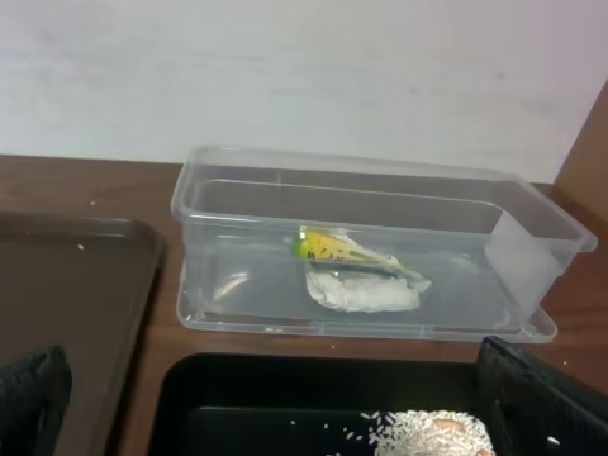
[request] Depth to the point at (126,351), please. In mm, please. Answer in JSON.
[reply] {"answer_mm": 287}
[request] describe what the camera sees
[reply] A clear plastic tub holding a crumpled white, yellow and green item sits on a dark brown surface, with a brown tray to the left and a black tray of white grains in front.
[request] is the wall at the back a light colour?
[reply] Yes, it's whitish.
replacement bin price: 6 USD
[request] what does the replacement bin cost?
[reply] 6 USD
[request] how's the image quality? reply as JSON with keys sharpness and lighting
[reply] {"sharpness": "slightly soft", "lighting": "adequate indoor light"}
[request] For this photo, is the tub at (370,253) or the black tray at (280,399) closer to the camera? Answer in JSON.
[reply] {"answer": "black tray"}
